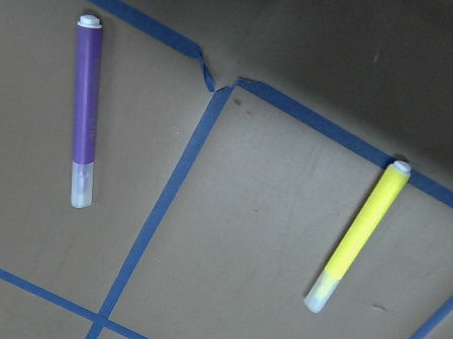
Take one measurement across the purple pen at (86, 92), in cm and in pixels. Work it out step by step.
Real size ~ 12.5 cm
Edge pixels: (82, 207), (90, 16)
Size in the image = sqrt((90 - 82)**2 + (207 - 16)**2) = 191 px
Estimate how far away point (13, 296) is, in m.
0.37
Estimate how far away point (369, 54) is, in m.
0.26
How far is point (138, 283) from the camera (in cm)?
35.7
